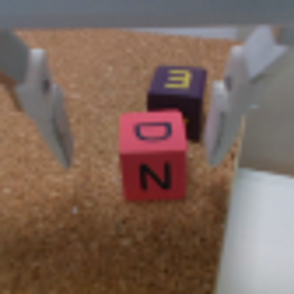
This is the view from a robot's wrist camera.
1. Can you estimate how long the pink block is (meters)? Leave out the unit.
0.045
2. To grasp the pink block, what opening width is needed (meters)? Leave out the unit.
0.031
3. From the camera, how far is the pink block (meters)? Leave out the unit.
0.181
